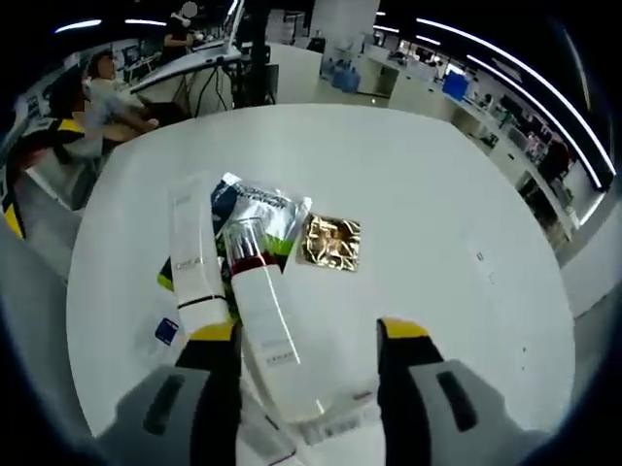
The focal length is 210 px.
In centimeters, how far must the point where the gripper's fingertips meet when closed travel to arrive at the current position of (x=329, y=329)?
4.8

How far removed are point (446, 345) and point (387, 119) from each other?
0.517 m

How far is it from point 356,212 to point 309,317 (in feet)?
0.454

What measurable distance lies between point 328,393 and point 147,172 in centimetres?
38.1

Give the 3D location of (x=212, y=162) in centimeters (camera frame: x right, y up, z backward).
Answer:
(-14.4, 10.3, -26.8)

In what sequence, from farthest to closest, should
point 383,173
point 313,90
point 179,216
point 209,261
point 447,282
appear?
point 313,90 > point 383,173 > point 447,282 > point 179,216 > point 209,261

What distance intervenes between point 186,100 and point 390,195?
1925 millimetres

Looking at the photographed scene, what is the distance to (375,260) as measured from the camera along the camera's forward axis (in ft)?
0.686

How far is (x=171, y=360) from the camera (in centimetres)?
12.2

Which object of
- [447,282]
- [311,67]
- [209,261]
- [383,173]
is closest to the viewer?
[209,261]

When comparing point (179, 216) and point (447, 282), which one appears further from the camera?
point (447, 282)

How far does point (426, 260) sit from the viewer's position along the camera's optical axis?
0.217 metres

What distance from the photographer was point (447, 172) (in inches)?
13.93

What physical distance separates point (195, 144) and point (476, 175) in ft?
2.139

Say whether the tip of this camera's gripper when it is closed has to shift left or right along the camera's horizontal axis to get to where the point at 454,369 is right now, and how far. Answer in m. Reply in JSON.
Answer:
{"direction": "right", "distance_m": 0.042}

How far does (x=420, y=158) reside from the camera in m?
0.359

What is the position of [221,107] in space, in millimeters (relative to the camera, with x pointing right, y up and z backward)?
(-799, 1130, -1476)

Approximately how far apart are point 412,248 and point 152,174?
0.391m

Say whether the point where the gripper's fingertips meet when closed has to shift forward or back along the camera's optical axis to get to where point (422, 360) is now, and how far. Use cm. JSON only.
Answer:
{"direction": "back", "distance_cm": 6.7}

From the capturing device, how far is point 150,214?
0.669ft

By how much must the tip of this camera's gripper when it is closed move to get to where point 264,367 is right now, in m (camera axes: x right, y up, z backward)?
(-0.040, -0.032, 0.019)

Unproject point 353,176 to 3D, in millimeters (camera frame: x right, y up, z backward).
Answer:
(64, 81, -285)

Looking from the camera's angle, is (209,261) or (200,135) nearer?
(209,261)

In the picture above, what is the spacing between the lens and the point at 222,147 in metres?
0.293

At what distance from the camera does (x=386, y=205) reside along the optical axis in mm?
260

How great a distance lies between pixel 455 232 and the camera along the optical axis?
253 mm

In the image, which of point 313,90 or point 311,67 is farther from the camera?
point 313,90
